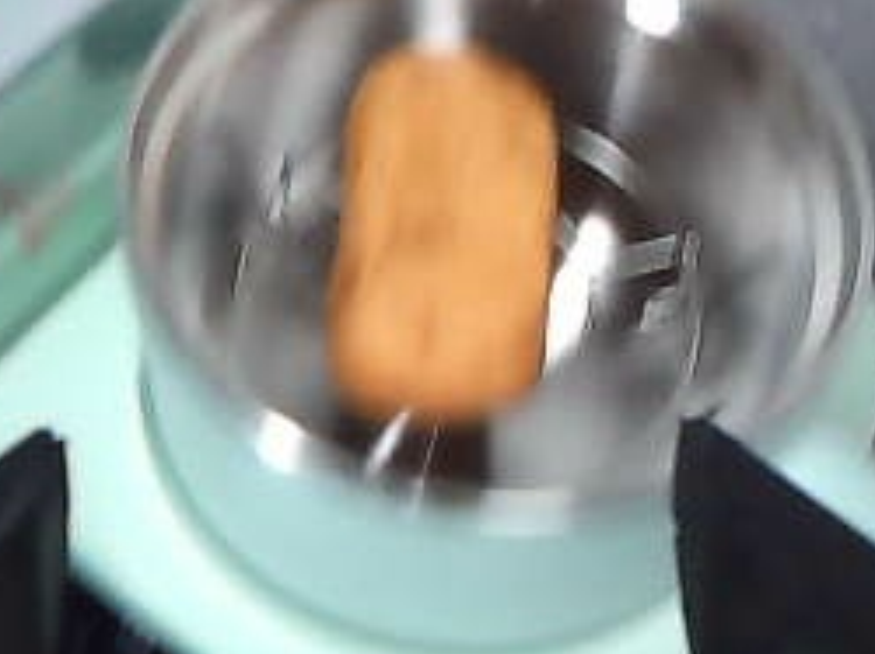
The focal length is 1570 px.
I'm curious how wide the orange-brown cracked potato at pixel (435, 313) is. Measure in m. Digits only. 0.044
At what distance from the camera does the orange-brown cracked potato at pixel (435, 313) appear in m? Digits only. 0.313
